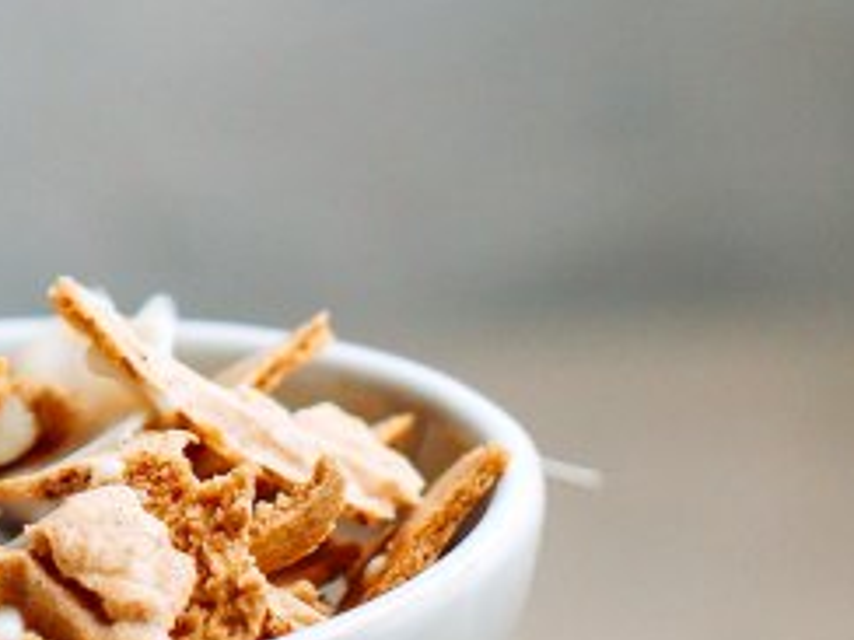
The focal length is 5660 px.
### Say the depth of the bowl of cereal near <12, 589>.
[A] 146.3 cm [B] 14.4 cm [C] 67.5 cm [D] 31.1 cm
C

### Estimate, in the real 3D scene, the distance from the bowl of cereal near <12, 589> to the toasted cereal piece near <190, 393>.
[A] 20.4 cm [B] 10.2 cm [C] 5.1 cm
C

